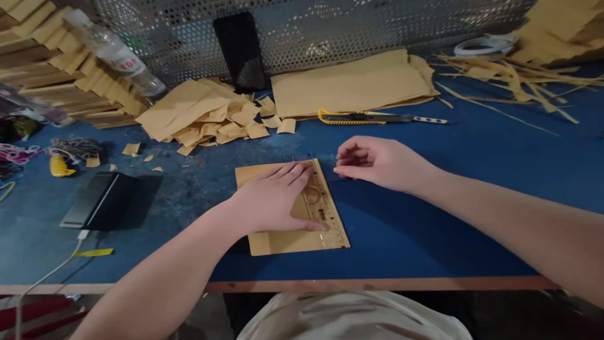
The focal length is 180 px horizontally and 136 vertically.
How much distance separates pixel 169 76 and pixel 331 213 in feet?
1.90

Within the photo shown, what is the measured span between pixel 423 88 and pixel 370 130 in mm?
152

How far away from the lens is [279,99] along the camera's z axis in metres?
0.42

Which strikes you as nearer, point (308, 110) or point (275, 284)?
point (275, 284)

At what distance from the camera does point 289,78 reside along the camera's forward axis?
0.46m

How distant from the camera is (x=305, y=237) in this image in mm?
253

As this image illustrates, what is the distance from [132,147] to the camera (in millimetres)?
357

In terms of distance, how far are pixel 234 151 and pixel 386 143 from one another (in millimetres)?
257

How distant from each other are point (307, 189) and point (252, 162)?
12.2cm

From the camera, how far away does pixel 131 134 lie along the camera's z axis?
0.40m

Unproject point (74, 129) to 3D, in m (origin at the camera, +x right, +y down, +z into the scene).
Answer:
(-0.636, -0.153, 0.409)

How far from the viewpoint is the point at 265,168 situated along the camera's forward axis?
0.30 metres

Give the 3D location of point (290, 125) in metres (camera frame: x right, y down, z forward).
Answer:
(-0.025, -0.115, 0.372)

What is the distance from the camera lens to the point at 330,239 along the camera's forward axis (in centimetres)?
25.2

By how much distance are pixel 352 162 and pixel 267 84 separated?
349 millimetres

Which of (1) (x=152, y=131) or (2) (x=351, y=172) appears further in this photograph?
(1) (x=152, y=131)

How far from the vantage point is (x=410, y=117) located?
1.246 feet

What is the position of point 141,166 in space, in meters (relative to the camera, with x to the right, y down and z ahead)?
(-0.341, -0.009, 0.332)

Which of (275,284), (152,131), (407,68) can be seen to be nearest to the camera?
(275,284)

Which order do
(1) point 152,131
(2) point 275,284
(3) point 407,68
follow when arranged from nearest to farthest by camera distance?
(2) point 275,284, (1) point 152,131, (3) point 407,68

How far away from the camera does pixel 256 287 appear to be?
0.22 m

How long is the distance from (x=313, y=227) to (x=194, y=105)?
0.41m

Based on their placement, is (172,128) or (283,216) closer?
(283,216)
